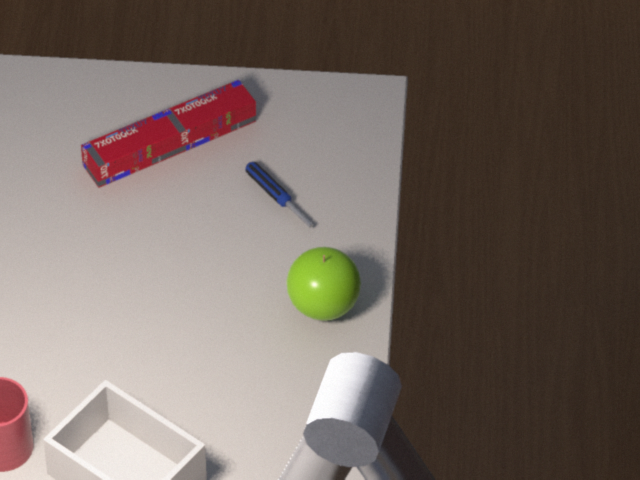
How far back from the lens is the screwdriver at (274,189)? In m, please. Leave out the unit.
3.20
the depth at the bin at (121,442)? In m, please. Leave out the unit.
2.98
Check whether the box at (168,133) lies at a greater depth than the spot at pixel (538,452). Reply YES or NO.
NO
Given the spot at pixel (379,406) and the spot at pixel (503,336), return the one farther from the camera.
spot at pixel (503,336)
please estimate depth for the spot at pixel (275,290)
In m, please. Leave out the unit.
3.12
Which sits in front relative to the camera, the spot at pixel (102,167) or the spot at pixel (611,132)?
spot at pixel (102,167)
